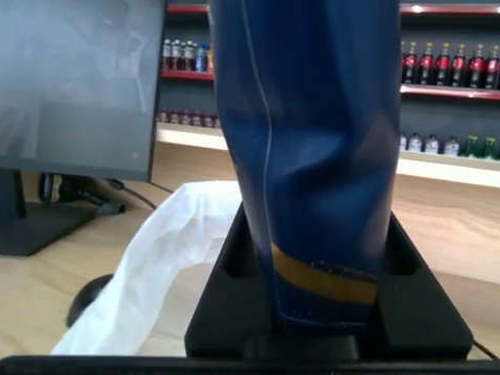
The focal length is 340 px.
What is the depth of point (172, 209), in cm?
33.7
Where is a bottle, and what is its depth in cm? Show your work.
Position in the image: (492, 79)
Endpoints: (492, 89), (494, 46)
Size in the image = sqrt((494 - 492)**2 + (89 - 46)**2) = 43 px
Actual size ~ 18.3 cm
Distance = focal length * actual size / size in the image = 340 * 18.3 / 43 = 144.7 cm
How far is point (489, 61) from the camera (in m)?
1.500
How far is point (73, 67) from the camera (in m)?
0.505
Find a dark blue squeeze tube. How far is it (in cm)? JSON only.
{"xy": [309, 115], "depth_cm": 5.0}
